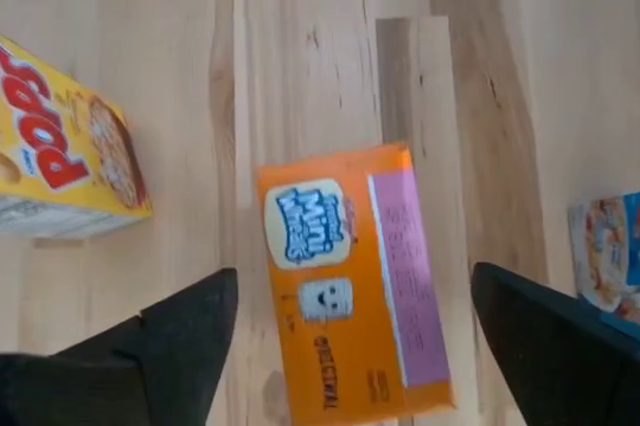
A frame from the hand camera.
Input: Which way is the box located at (39, 178), left or right of the gripper jaws? Answer in JSON.
Output: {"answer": "left"}
Input: How far must the end effector move forward until its tips are level with the box located at (39, 178)? Measure in inches. Answer in JSON.
Output: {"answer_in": 1.8}
Input: From the gripper's perspective, how far above or below its aim is the box located at (39, 178)? Measure in inches. Answer in JSON. Use signs: + is down.
Output: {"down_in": -0.6}
